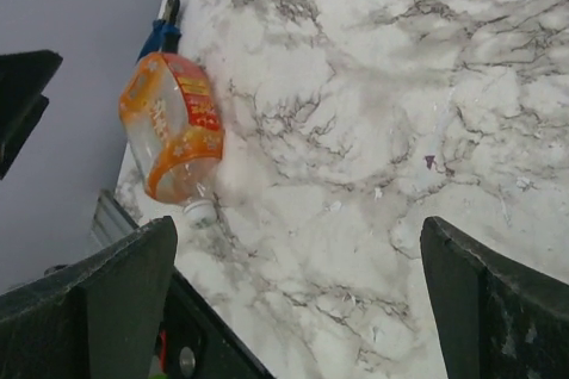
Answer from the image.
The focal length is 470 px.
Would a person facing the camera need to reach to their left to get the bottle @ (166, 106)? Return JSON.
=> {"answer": "no"}
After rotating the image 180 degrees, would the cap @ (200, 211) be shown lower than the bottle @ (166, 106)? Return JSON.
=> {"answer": "no"}
